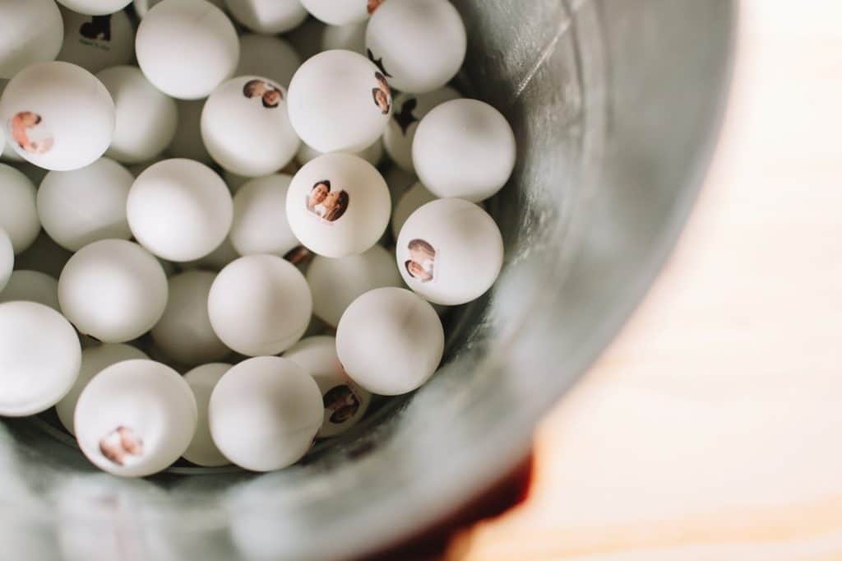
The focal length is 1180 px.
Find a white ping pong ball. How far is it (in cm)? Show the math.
Location: (136, 418)
Endpoints: (79, 445), (191, 391)
Apparent size = √((191 − 79)² + (445 − 391)²) = 124 px
Real size ≈ 4.0 cm
Depth = focal length × real size ÷ apparent size = 1180 × 4.0 ÷ 124 = 38.1 cm
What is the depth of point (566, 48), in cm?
39.3
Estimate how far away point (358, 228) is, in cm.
41.2
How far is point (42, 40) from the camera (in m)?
0.414
